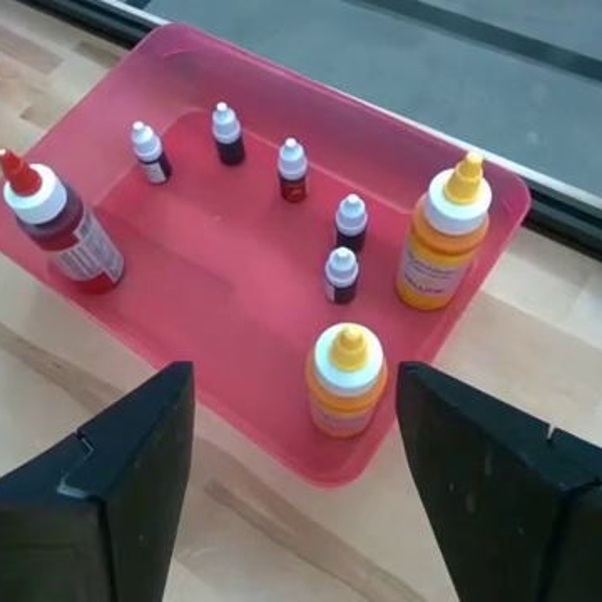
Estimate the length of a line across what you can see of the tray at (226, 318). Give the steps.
Physical size ≈ 26.4 cm
Opposite edges: (73, 109), (441, 346)
Size in pixels = √((441 − 73)² + (346 − 109)²) = 438 px
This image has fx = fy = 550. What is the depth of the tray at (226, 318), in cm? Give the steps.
Distance = focal length × physical size ÷ size in pixels = 550 × 26.4 ÷ 438 = 33.2 cm
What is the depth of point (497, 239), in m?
0.30
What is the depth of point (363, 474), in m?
0.29
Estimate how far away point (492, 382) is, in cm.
30.1
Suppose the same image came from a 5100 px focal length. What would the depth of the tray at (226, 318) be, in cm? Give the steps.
Distance = focal length × physical size ÷ size in pixels = 5100 × 26.4 ÷ 438 = 307.4 cm
